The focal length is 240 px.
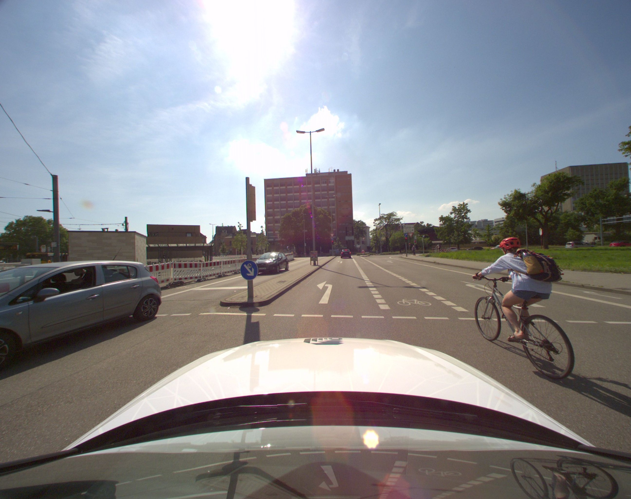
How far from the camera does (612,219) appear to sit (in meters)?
58.8

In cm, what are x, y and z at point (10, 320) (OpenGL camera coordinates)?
(-430, -100, -328)

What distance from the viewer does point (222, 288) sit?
10.1m

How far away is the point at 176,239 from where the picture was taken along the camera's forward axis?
39.0 metres

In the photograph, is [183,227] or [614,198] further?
[614,198]

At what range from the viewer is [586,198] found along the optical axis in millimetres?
70606

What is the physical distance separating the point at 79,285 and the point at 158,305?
152 centimetres

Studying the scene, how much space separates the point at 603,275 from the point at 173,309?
55.4 feet

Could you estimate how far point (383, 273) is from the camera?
1457 centimetres

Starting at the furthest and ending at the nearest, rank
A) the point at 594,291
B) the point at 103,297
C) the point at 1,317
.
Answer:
1. the point at 594,291
2. the point at 103,297
3. the point at 1,317

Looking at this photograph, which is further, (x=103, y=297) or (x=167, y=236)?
(x=167, y=236)

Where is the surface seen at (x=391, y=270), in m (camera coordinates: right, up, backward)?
(5.09, -1.55, -16.80)

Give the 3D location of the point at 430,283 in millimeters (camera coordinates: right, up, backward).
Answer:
(4760, -1506, -10191)

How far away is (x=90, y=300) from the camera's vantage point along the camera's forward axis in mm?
4297

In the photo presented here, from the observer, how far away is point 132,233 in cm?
1338

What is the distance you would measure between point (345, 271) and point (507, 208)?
1427 inches

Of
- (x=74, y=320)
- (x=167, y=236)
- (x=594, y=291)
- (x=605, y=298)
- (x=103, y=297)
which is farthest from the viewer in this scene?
(x=167, y=236)

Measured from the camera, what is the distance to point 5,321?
3.25 meters

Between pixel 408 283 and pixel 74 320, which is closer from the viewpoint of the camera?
pixel 74 320

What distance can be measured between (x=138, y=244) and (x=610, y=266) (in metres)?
26.5

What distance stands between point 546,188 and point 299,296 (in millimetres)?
42483

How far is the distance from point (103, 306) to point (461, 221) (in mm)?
87546

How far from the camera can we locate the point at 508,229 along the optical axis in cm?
7368
